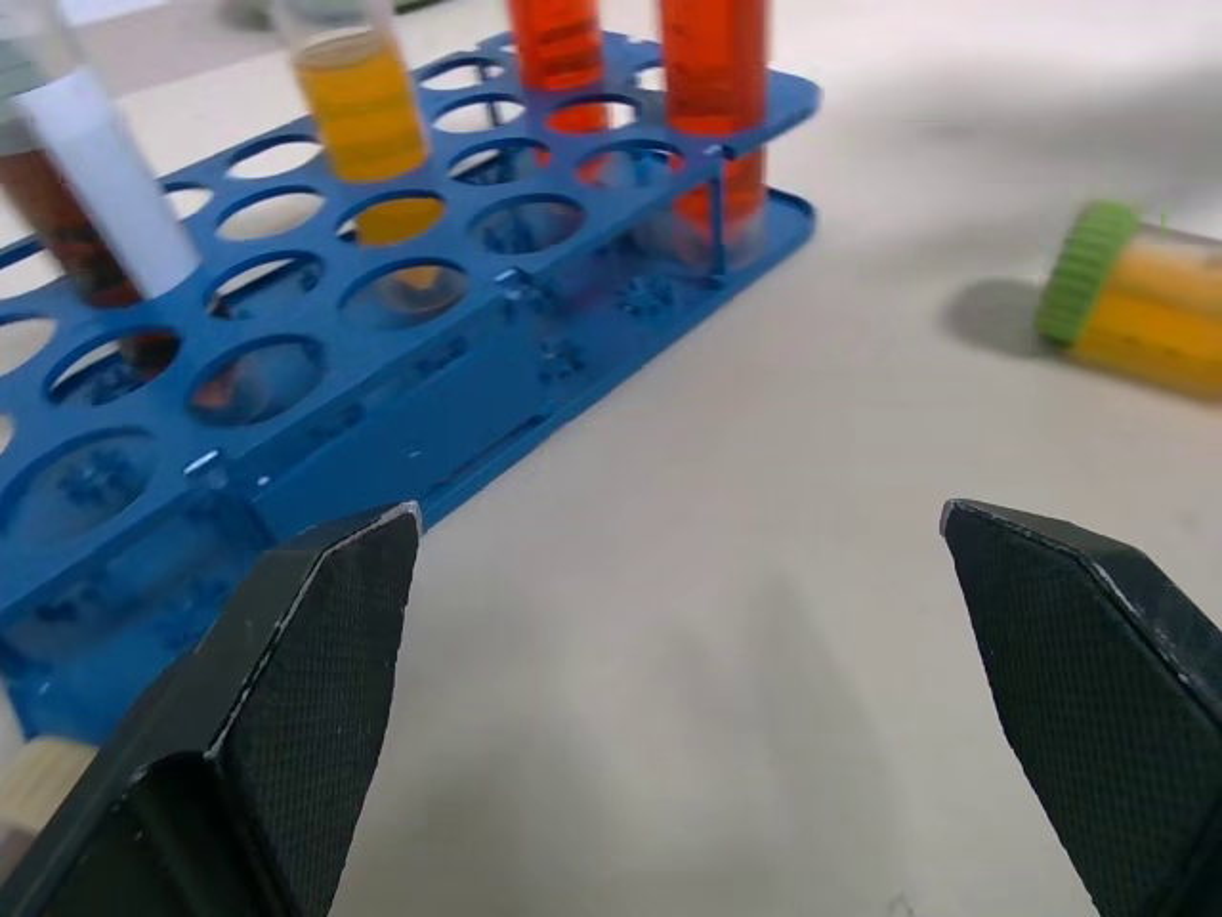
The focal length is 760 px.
- Would moving the gripper leftward in the image take it from the orange bottle at (x=715, y=39) toward the green cap at (x=1104, y=228)?
- No.
- After turning the image a quarter turn clockwise, would the orange bottle at (x=715, y=39) sit above or below the green cap at (x=1104, y=228)?
- Above.
